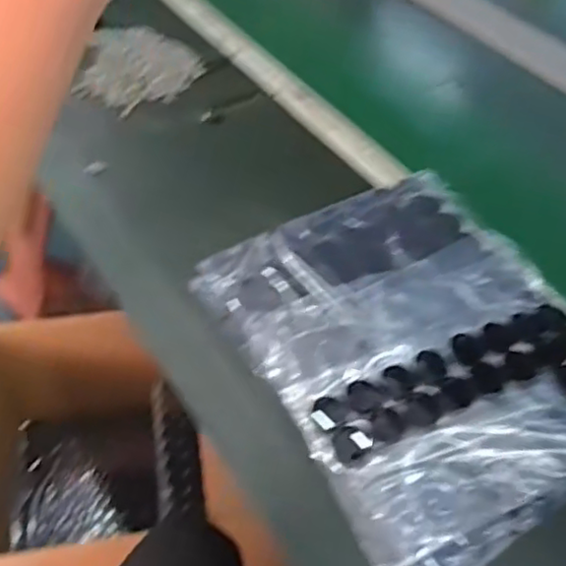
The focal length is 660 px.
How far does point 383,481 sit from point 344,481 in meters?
0.03

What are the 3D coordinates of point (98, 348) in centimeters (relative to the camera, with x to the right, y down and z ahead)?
(-32.5, 11.8, 119.0)

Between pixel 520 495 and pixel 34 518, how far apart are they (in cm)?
93.4

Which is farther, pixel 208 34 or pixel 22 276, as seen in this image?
pixel 22 276

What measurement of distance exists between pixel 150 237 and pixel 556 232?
0.80 meters

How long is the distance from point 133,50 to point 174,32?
69mm

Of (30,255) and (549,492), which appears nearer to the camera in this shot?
(549,492)

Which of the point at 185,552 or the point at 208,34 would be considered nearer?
the point at 185,552

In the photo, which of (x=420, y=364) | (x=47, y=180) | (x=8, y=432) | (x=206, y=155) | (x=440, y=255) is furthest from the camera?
(x=8, y=432)

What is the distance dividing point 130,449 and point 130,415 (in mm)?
62

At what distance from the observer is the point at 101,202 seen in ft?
2.31

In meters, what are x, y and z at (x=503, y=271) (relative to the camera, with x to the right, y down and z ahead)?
(0.208, -0.011, 0.615)

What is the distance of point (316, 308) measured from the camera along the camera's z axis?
0.59 m

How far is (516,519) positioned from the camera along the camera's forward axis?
46.7cm

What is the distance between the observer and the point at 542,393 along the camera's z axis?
523mm

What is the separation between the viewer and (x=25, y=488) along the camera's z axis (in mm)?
1173

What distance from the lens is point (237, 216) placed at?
755 mm

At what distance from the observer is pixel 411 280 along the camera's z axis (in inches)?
24.01

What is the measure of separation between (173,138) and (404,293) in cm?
35.3

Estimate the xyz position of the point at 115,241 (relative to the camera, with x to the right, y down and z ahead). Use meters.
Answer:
(-0.169, -0.041, 0.683)

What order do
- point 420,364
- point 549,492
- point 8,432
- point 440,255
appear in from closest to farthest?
point 549,492
point 420,364
point 440,255
point 8,432

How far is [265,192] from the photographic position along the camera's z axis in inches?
30.52

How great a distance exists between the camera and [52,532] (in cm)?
115.0
